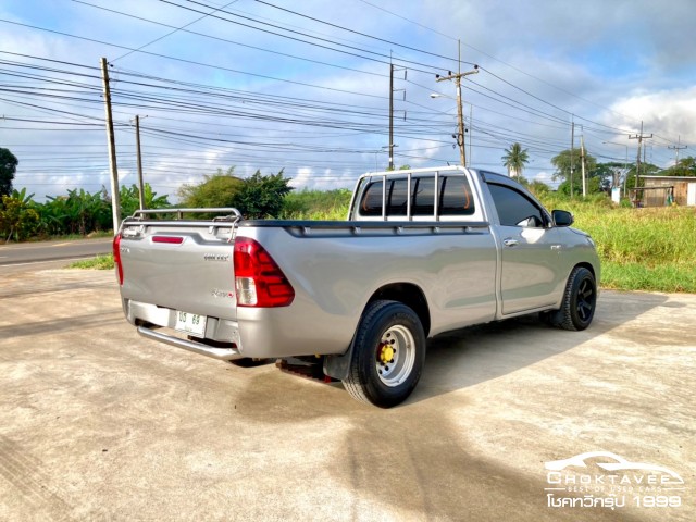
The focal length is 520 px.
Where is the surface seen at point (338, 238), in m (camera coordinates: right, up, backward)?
(-0.06, 0.15, -3.48)

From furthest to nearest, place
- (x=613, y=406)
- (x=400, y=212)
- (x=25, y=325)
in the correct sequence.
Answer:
(x=25, y=325)
(x=400, y=212)
(x=613, y=406)

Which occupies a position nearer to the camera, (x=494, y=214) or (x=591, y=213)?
(x=494, y=214)

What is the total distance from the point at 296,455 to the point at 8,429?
6.77 ft

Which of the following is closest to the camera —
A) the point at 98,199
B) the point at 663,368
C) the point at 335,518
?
the point at 335,518

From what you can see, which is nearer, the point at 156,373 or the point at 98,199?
the point at 156,373

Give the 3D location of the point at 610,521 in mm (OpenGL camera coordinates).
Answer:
(1239, -1228, -2461)

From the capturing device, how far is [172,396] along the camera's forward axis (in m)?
4.18

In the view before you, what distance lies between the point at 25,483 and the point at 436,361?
348 centimetres

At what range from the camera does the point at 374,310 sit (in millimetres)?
3727

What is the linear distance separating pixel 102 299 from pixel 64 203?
2535 cm

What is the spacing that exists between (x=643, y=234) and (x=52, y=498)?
12923 mm

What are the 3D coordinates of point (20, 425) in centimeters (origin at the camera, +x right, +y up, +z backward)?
(-227, -114, -362)

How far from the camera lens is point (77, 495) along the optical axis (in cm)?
271

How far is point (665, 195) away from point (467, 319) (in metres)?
60.5

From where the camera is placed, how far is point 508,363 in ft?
16.3

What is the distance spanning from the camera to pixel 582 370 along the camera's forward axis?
472cm

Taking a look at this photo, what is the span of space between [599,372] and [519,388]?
0.93 metres

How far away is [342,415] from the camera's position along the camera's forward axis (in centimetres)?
376

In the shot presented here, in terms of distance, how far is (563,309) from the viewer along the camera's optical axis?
6.07 metres

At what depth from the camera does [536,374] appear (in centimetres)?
462

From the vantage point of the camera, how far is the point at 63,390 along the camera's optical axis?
432 cm

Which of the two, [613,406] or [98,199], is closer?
[613,406]
